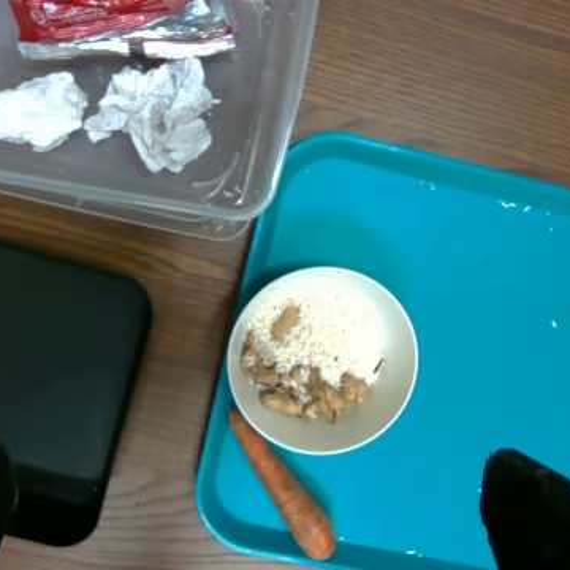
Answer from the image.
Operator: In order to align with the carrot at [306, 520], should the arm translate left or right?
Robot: Right.
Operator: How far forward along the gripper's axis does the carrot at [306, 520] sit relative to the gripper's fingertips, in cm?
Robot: 17.5 centimetres.
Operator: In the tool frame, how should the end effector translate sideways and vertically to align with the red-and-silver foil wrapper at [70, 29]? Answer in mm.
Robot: 103 millimetres to the left, 76 millimetres up.
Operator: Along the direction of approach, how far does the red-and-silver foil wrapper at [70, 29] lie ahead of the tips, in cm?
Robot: 25.8 centimetres.
